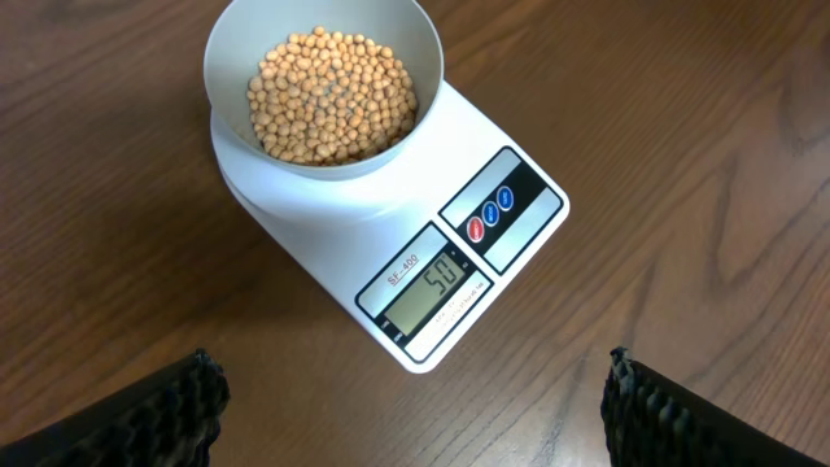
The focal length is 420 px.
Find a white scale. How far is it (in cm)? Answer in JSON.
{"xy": [416, 235], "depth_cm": 25.7}
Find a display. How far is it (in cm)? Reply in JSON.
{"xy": [438, 279], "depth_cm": 25.5}
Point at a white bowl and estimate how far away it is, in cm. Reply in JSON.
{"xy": [254, 25], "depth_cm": 22.8}
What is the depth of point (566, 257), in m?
0.28
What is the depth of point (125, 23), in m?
0.30
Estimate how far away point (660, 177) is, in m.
0.31
